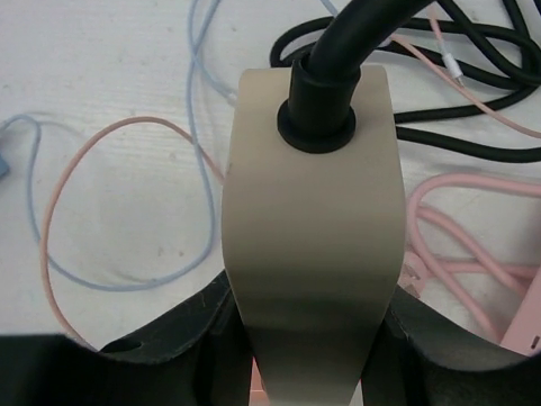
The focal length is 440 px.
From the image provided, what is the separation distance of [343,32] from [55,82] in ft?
1.002

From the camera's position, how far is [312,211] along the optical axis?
0.251ft

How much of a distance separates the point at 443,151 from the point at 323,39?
228 millimetres

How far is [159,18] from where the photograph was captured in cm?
30.5

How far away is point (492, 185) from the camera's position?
10.38 inches

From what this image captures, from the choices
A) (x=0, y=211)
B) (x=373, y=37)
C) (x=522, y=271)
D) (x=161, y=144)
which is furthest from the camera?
(x=0, y=211)

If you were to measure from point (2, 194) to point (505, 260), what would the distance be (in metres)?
0.349

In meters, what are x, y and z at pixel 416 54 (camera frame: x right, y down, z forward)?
(0.089, -0.090, 0.263)

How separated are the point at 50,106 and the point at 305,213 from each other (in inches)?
11.86

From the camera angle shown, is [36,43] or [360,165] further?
[36,43]

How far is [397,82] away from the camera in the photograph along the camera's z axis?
0.278 meters

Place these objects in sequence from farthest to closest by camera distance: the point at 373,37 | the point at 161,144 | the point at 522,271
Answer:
the point at 161,144 > the point at 522,271 > the point at 373,37

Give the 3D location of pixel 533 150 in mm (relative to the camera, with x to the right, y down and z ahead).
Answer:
(159, -32, 254)

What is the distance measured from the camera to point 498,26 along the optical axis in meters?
0.251

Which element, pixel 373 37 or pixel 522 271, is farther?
pixel 522 271

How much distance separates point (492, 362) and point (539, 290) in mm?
205

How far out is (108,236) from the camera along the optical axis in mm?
319

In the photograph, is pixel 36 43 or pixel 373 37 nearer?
pixel 373 37

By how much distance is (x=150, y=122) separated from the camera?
1.016ft

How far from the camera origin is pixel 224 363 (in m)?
0.085

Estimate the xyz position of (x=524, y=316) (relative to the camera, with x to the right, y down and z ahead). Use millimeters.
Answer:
(142, 64, 234)

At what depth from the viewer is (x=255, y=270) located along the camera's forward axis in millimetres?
80

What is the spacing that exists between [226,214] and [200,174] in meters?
0.231
